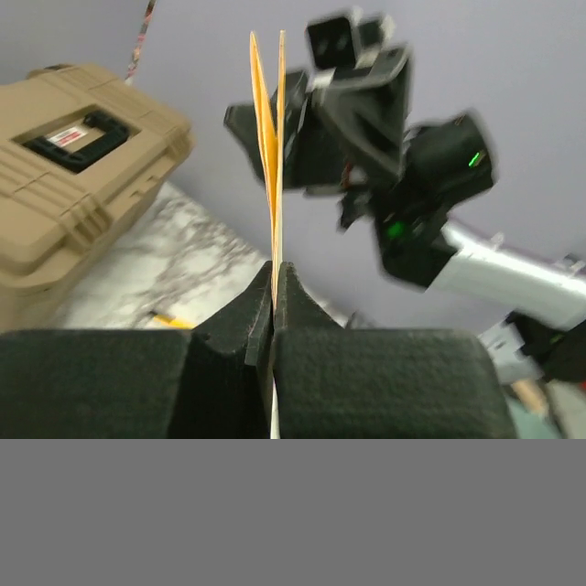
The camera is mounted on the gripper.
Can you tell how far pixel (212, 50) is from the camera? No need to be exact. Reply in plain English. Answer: The distance between the lens and pixel (212, 50) is 73 centimeters.
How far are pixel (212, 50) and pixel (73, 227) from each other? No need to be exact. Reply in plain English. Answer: Going straight from pixel (212, 50) to pixel (73, 227) covers 51 centimeters.
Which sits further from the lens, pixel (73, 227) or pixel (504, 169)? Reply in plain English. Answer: Measured from the camera, the farther of pixel (504, 169) and pixel (73, 227) is pixel (504, 169).
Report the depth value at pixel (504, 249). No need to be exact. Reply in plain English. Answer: Pixel (504, 249) appears at a camera distance of 37 centimeters.
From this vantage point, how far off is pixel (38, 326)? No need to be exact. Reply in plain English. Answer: In this image, the depth of pixel (38, 326) is roughly 47 centimeters.
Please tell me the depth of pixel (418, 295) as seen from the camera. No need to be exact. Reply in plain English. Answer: In camera coordinates, pixel (418, 295) has a depth of 80 centimeters.
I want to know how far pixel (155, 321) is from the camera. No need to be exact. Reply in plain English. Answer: Pixel (155, 321) appears at a camera distance of 58 centimeters.
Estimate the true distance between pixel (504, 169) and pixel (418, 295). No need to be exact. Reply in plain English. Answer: Going straight from pixel (504, 169) to pixel (418, 295) covers 32 centimeters.
